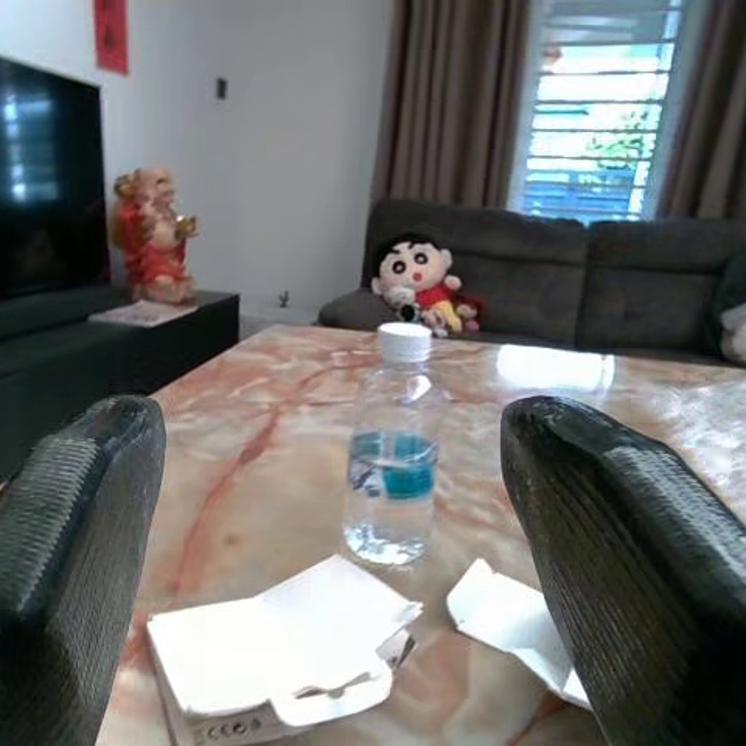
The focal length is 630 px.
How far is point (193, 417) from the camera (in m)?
0.58
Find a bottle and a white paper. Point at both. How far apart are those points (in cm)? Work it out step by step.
Bottle: pixel (398, 404), depth ≈ 33.9 cm
White paper: pixel (495, 610), depth ≈ 31.4 cm
Offset in the image plane ≈ 11.1 cm
Depth offset = 33.9 - 31.4 = 2.5 cm
Total distance = √(offset in the image plane² + depth offset²) = √(11.1² + 2.5²) = 11.4 cm
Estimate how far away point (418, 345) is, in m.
0.34
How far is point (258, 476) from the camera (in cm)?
46.5
